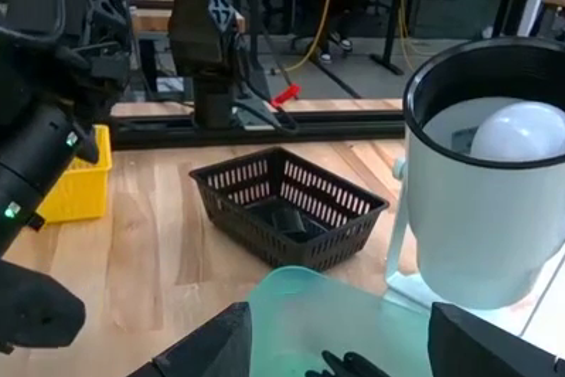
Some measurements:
left/right shift for the white cup:
0.083 metres right.
the white cup distance along gripper axis:
0.117 metres.
in-hand camera vertical offset from the gripper axis to the white cup:
0.017 metres up.
